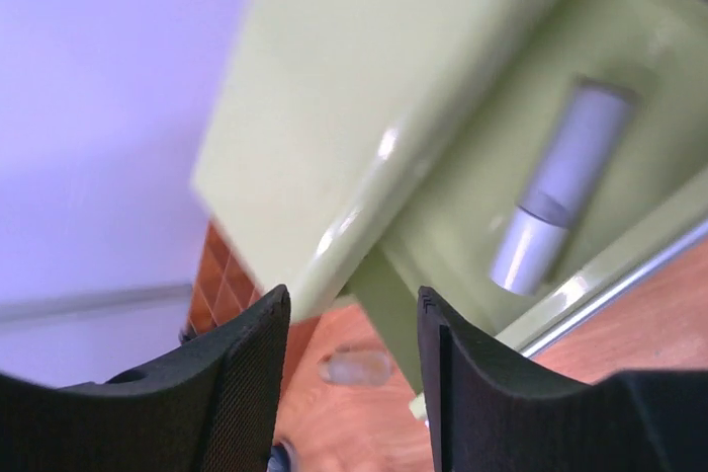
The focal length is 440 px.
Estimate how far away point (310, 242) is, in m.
0.256
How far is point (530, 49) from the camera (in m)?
0.254
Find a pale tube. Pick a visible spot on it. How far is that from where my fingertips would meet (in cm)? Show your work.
Where the fingertips would meet: pixel (354, 298), depth ≈ 14.9 cm
Pale tube: pixel (598, 113), depth ≈ 22.3 cm
Ahead = object depth - fingertip depth = 22.3 - 14.9 = 7.4 cm
Right of the fingertips ≈ 12.3 cm
Down from the fingertips ≈ -8.5 cm
Distance = √(ahead² + right² + down²) = √(7.4² + 12.3² + (-8.5)²) = 16.7 cm
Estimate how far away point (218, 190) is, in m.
0.308
